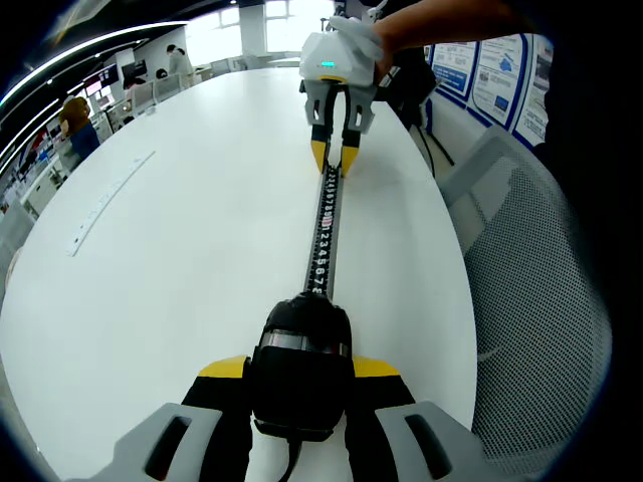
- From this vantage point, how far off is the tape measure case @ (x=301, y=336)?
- 3.3 inches.
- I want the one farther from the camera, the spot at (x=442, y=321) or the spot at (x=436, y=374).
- The spot at (x=442, y=321).
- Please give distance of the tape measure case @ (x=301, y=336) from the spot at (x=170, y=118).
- 32.3 inches.
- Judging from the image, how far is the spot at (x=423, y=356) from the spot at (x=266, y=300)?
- 5.9 inches.
